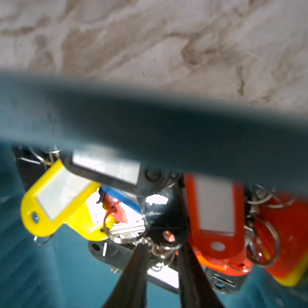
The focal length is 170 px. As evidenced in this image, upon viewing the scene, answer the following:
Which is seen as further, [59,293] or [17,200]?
[59,293]

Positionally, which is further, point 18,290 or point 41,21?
point 18,290

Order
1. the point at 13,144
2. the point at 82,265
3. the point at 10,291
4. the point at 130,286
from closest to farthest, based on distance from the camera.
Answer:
1. the point at 130,286
2. the point at 13,144
3. the point at 10,291
4. the point at 82,265

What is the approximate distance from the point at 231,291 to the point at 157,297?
2.18 inches

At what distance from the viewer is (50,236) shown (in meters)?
0.121

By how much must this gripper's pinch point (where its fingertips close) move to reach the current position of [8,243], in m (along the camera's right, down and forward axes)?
(-0.088, -0.003, 0.008)

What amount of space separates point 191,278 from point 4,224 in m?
0.100

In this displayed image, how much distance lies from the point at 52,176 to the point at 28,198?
0.016 m

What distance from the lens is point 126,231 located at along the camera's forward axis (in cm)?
10.0

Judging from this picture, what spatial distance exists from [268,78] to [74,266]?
0.535 ft

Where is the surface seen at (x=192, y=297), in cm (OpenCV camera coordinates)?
(1.4, 4.8, 6.1)

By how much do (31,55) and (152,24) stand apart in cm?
5.6

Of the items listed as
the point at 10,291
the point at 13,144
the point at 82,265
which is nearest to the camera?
the point at 13,144

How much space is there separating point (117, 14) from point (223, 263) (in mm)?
120

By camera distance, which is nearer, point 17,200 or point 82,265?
point 17,200

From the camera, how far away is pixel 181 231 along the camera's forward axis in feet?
0.255

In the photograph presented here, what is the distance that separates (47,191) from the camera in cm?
8.2

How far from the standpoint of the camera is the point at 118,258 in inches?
4.50

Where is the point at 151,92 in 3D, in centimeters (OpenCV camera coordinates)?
(-0.1, -2.5, 7.7)

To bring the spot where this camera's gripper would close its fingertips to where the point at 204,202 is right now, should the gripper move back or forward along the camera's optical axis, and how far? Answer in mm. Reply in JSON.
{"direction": "back", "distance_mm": 27}

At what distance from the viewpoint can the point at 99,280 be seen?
0.136 m

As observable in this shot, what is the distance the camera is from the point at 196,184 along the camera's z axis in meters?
0.067

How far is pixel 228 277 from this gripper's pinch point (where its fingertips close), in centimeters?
4.5

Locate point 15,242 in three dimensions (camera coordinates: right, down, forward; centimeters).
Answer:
(-8.1, 4.8, 10.7)

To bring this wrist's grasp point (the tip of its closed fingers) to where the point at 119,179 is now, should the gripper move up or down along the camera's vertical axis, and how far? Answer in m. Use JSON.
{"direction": "up", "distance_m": 0.040}

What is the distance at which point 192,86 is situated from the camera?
7.2 centimetres

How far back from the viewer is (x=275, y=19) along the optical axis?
5.9 centimetres
